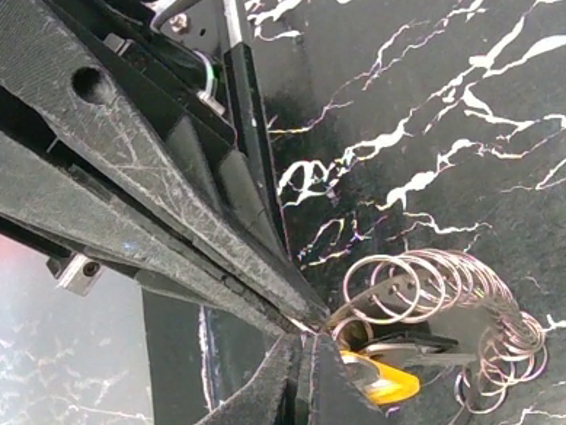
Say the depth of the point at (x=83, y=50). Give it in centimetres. I'd say 16 centimetres.
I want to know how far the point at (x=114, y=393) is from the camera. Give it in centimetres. Roughly 44 centimetres.
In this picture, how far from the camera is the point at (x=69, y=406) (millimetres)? Somewhere near 468 millimetres.
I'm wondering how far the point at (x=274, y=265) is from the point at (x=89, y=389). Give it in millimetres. My estimate is 347 millimetres.
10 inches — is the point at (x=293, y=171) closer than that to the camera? No
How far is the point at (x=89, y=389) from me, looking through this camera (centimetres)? Its depth is about 46 centimetres.
